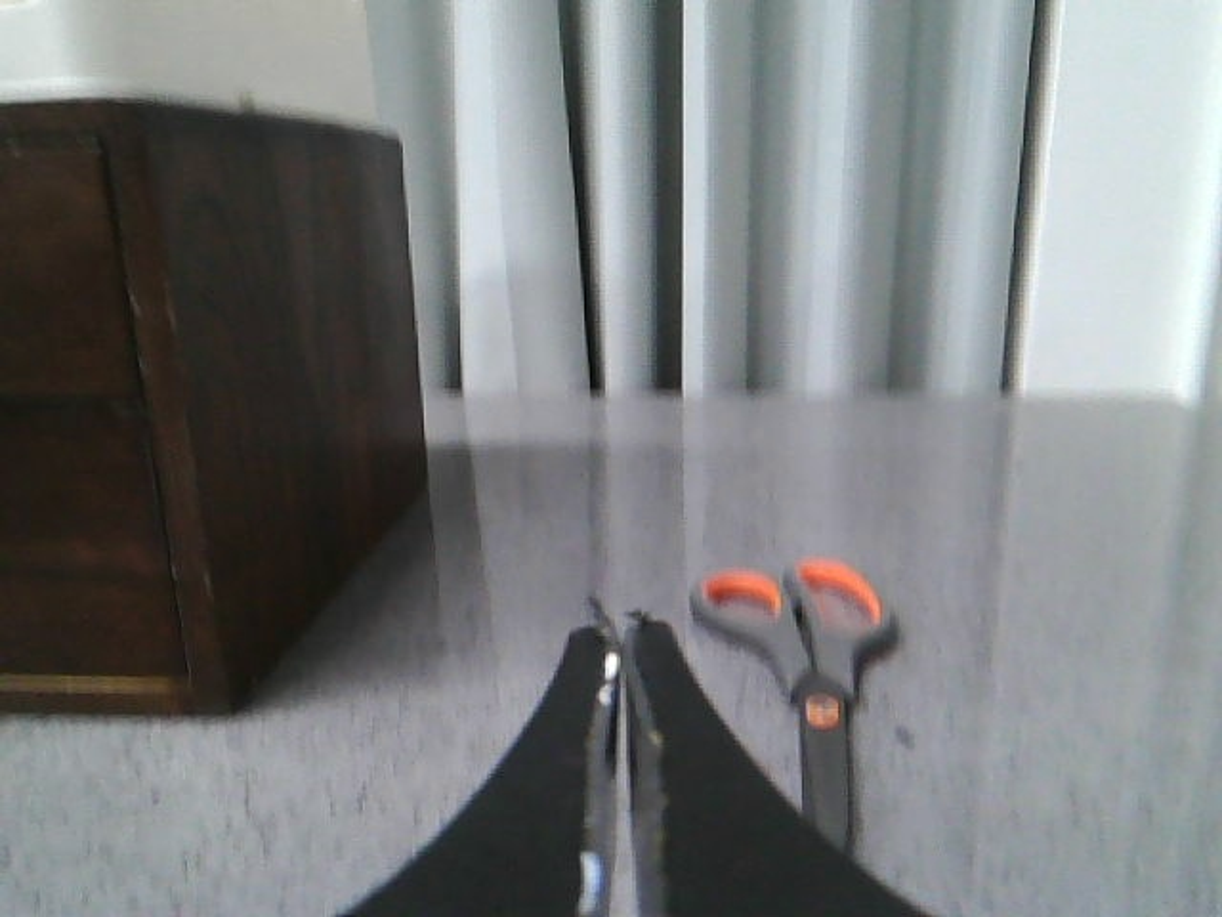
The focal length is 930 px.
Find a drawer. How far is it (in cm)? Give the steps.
Location: (65, 316)
Edge pixels: (69, 144), (69, 394)
Size in the image = 394 − 144 = 250 px
Real size ≈ 7.4 cm
Depth = focal length × real size ÷ size in the image = 930 × 7.4 ÷ 250 = 27.5 cm
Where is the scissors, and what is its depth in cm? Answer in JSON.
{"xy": [816, 621], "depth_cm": 36.2}
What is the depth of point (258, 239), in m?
0.33
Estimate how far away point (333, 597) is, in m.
0.41
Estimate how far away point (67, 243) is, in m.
0.27
